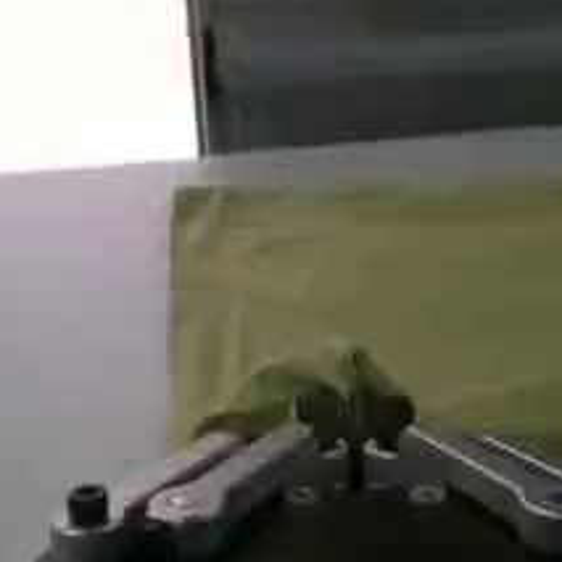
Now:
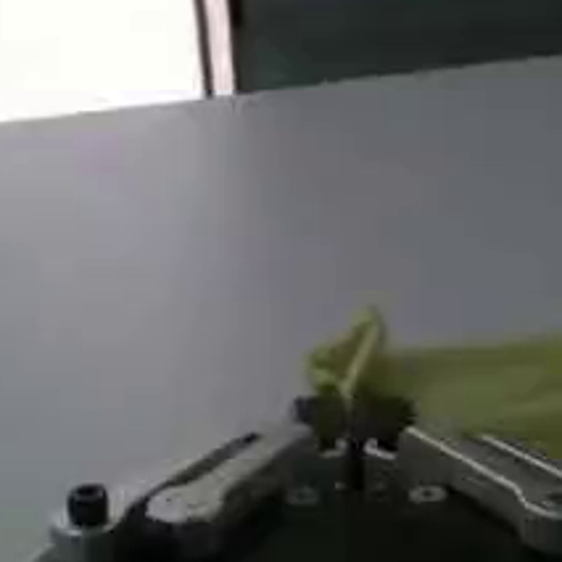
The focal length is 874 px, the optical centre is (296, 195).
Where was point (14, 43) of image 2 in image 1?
[33, 120]
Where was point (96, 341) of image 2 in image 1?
[17, 321]
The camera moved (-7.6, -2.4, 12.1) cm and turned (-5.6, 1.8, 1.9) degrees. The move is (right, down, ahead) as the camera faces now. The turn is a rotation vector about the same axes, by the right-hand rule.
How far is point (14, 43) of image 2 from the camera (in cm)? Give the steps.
Match in image 1: (33, 120)
Lens distortion: small
Corrected for the turn = (33, 120) rotated by (5.6, -1.8, -1.9) degrees = (-5, 41)
Shift in x = -5 - 14 = -19 px
Pixels from centre = -5 - 296 = -301 px
Depth = (focal length * move right - pixels from centre * move ahead) / shift = (874 * (-7.6) - (-301) * 12.1) / (-19) = (-6642.4 - (-3642.1)) / (-19) = -3000.3 / (-19) = 157.9 cm
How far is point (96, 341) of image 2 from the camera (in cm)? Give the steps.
Match in image 1: (17, 321)
Lens distortion: small
Corrected for the turn = (17, 321) rotated by (5.6, -1.8, -1.9) degrees = (-8, 245)
Shift in x = -8 - 96 = -104 px
Pixels from centre = -8 - 296 = -304 px
Depth = (focal length * move right - pixels from centre * move ahead) / shift = (874 * (-7.6) - (-304) * 12.1) / (-104) = (-6642.4 - (-3678.4)) / (-104) = -2964 / (-104) = 28.5 cm
